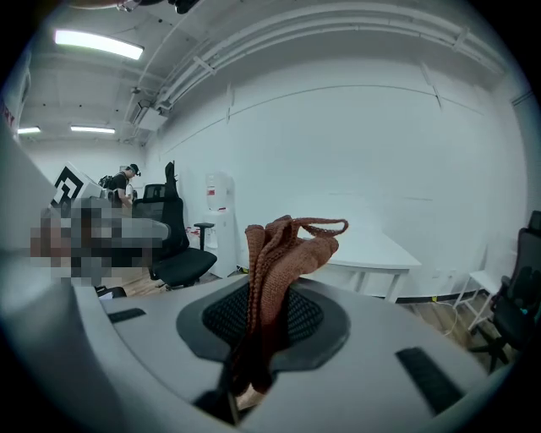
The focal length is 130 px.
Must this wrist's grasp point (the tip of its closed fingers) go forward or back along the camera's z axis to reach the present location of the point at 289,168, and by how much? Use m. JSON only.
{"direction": "forward", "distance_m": 1.143}

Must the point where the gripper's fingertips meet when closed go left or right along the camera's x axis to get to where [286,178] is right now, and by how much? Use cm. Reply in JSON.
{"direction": "right", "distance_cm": 17.4}

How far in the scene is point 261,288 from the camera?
0.08m

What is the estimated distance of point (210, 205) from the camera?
1.50 m

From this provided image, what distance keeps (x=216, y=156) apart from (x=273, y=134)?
912mm

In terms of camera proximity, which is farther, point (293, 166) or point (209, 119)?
point (209, 119)

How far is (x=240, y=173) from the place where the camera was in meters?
1.53

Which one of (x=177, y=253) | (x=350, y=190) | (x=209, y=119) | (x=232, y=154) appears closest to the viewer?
(x=350, y=190)

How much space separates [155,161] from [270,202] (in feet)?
13.17

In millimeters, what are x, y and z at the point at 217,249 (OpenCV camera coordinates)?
(-627, 446, 1442)

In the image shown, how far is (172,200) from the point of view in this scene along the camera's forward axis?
46.61 inches

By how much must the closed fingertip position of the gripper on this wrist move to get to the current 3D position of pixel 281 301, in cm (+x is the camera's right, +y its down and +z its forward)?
(1.5, 1.2, -2.3)

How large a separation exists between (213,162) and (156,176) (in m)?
2.72

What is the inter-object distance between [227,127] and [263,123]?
1.936 feet

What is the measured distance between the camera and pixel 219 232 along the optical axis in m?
1.45

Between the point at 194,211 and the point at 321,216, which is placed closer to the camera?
the point at 321,216

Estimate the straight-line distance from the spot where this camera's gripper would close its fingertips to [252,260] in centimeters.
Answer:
2.5

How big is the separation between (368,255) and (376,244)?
20.2cm

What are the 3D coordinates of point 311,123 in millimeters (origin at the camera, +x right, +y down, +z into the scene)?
(414, -893, 1086)

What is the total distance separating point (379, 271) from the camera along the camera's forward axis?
1.630ft

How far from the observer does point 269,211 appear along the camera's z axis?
140.6 cm

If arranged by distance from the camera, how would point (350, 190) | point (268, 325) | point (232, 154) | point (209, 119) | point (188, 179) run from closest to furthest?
point (268, 325)
point (350, 190)
point (232, 154)
point (209, 119)
point (188, 179)

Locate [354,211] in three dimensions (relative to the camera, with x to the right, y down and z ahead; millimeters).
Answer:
(755, -16, 1018)

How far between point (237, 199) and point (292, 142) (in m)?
0.92

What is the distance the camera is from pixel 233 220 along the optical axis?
5.389 ft

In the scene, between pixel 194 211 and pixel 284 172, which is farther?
pixel 194 211

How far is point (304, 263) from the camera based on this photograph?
3.65 inches
